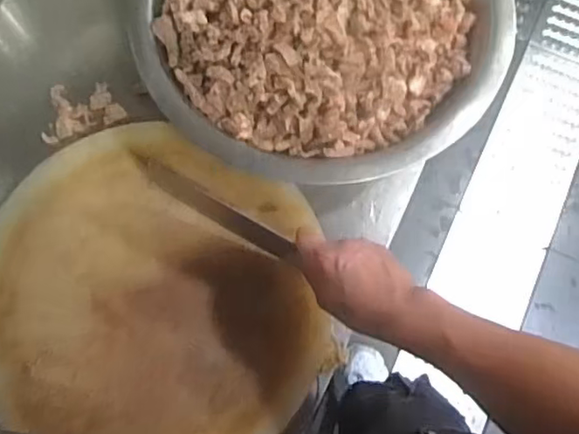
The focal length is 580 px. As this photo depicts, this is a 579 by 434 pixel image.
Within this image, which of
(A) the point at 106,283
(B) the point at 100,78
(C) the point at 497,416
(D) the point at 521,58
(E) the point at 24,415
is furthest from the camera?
(D) the point at 521,58

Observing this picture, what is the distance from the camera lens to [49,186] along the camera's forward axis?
2.200 ft

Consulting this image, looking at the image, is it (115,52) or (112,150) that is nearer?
(112,150)

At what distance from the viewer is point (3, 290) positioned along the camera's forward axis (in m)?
0.643

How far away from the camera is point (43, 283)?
654 millimetres

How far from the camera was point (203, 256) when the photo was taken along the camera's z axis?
67.5 centimetres

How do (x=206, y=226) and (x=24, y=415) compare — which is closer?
(x=24, y=415)

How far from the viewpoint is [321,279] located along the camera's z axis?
1.827 feet

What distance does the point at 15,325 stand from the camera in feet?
2.081

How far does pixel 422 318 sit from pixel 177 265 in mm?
300

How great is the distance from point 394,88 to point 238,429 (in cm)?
40.9

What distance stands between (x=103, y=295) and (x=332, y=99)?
344 mm

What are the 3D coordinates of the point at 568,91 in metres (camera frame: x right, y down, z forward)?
(0.748, -0.343, 1.603)

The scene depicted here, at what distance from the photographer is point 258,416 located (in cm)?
61.6

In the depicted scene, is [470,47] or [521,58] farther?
[521,58]

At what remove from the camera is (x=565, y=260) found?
149.1 cm

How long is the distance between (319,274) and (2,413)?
0.361m

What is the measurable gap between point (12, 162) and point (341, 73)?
1.565ft

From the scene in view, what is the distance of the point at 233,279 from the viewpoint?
26.13 inches

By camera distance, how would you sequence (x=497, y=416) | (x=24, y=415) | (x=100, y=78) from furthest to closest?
(x=100, y=78) > (x=24, y=415) > (x=497, y=416)

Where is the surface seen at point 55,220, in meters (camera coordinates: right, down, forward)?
(-0.278, 0.003, 0.670)

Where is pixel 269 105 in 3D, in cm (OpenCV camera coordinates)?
(-2.5, -12.6, 64.6)

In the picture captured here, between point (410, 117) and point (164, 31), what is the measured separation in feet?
1.015
